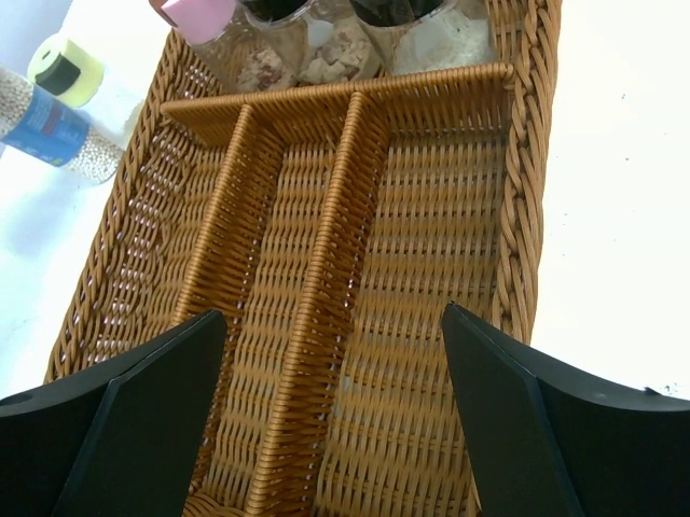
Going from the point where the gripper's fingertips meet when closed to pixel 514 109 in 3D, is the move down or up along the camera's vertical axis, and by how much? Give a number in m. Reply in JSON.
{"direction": "up", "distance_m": 0.092}

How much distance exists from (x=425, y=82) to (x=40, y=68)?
0.304m

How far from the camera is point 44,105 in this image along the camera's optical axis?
353 mm

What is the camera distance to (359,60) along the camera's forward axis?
0.954 ft

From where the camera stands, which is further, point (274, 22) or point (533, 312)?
point (274, 22)

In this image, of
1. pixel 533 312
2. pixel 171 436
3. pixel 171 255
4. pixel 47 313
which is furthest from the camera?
pixel 47 313

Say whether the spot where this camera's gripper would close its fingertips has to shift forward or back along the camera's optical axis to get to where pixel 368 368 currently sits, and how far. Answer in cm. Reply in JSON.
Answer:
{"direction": "forward", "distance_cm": 9.8}

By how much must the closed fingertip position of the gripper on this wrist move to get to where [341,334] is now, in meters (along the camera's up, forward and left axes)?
(-0.023, 0.099, -0.002)

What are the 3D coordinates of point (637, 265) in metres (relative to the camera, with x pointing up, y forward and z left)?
(-0.002, 0.213, -0.148)

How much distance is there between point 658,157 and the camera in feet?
0.733

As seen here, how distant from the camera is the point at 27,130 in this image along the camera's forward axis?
1.158ft

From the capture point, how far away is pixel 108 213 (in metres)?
0.308

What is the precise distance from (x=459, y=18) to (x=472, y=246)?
0.119 m

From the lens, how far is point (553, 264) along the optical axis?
230mm

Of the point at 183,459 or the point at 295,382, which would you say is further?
the point at 295,382

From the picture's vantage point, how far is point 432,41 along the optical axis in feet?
0.717

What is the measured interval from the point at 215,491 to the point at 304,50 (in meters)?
0.283

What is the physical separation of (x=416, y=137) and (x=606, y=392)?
0.229m

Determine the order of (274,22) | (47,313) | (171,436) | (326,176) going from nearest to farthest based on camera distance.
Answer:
(171,436) → (274,22) → (326,176) → (47,313)

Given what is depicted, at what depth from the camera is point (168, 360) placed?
0.102 meters

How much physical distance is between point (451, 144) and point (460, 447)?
0.176 metres

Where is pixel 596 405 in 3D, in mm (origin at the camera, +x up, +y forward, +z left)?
(-21, 62, -37)

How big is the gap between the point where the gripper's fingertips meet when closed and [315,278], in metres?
0.073

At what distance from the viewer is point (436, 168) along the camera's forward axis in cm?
26.6

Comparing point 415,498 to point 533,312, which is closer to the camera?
point 533,312

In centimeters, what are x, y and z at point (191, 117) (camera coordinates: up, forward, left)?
(11.0, 32.1, 11.8)
